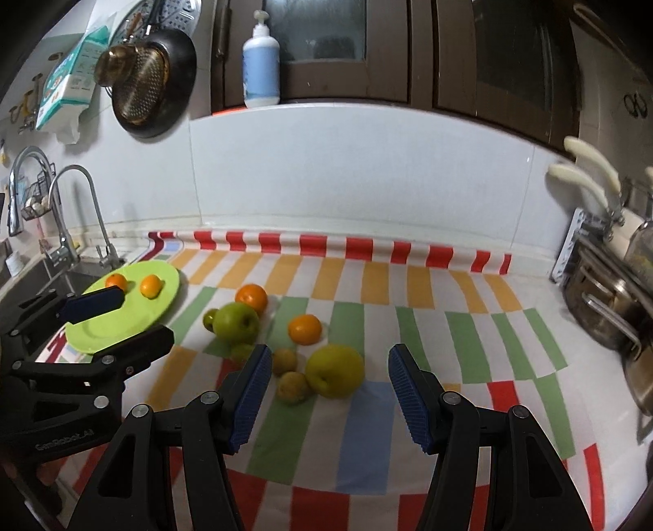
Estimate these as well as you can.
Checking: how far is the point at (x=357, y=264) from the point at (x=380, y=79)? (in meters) My estimate is 0.326m.
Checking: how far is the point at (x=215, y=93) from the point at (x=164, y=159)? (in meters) My estimate is 0.160m.
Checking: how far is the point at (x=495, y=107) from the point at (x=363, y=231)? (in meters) My estimate is 0.352m.
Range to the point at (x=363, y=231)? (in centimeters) About 40.3cm from the camera.
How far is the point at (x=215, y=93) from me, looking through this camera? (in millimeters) Roughly 347mm.
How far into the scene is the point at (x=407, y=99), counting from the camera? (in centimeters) I'd say 33.3cm.
